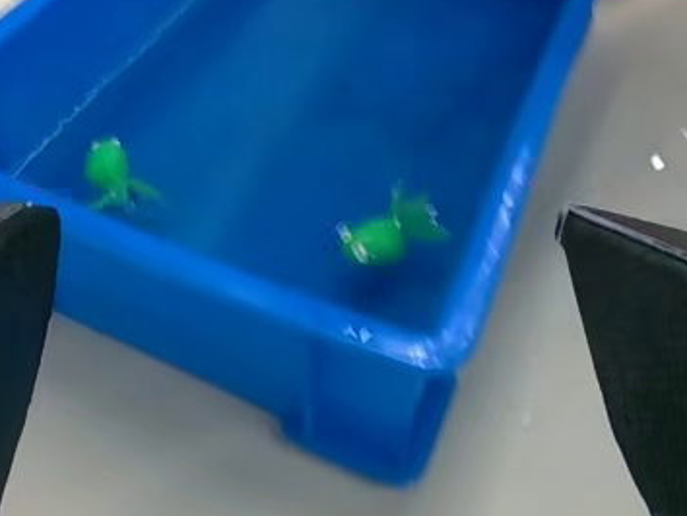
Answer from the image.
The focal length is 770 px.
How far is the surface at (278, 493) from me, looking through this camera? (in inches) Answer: 9.6
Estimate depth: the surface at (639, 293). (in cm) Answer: 8.5
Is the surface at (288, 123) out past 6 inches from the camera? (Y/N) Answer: Y
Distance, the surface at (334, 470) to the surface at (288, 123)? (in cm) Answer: 14.9
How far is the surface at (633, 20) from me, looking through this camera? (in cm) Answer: 43.2
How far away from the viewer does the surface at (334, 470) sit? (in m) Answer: 0.249
